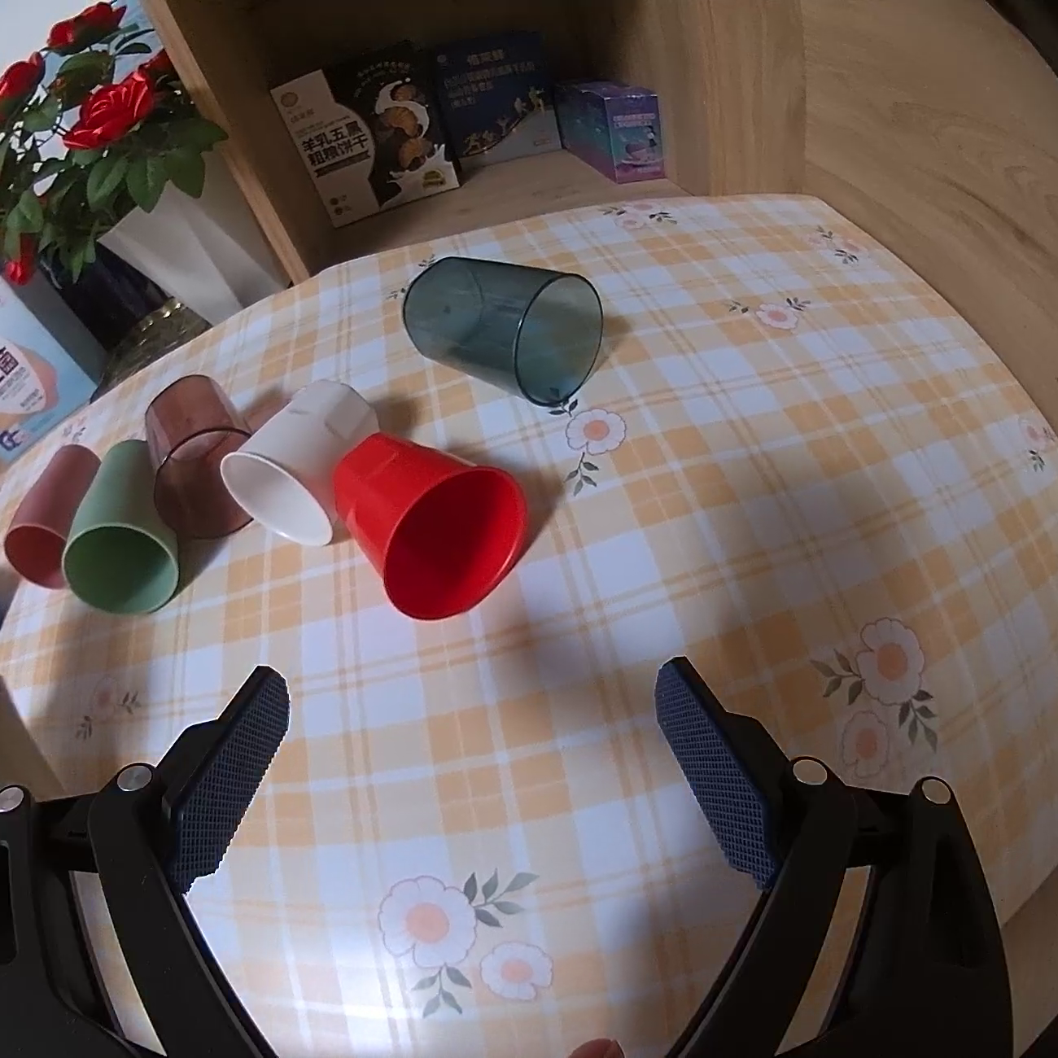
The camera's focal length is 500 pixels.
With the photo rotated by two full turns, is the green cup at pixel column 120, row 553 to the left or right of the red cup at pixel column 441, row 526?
left
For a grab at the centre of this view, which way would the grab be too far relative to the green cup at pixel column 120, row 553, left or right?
right
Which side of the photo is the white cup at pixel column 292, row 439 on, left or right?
left
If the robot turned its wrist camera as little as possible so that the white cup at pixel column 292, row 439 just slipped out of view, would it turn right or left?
right
